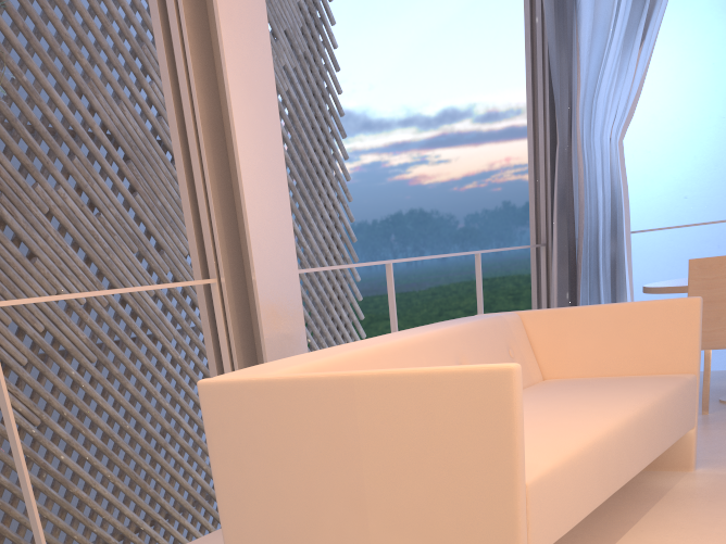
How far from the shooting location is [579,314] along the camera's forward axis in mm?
2041

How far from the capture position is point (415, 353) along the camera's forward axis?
1665 mm

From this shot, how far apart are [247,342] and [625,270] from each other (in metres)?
1.84

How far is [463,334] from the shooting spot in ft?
6.04

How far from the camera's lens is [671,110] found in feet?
31.1

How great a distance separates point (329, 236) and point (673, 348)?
390cm

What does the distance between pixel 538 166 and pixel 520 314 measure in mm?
1562

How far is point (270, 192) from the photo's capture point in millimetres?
1984

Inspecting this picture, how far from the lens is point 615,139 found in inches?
135

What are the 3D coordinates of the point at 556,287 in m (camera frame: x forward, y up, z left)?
(3.41, -0.06, -0.68)

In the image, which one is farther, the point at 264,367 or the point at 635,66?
the point at 635,66

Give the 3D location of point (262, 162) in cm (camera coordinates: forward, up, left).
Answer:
(197, 19, 20)

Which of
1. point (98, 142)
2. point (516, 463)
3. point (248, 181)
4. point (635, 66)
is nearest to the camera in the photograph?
point (516, 463)

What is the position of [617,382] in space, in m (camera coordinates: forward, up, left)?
(1.83, -0.20, -0.50)

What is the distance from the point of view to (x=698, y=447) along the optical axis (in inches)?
84.4

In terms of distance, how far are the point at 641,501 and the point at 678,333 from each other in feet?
1.23

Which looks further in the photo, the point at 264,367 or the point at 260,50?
the point at 260,50

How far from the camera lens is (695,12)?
9388mm

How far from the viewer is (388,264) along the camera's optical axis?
258 centimetres

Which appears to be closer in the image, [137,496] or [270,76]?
[270,76]

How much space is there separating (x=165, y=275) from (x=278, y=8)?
5.91 feet

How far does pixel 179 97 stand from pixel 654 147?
8.18 m

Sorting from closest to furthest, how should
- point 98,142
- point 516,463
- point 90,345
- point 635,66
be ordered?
1. point 516,463
2. point 635,66
3. point 90,345
4. point 98,142
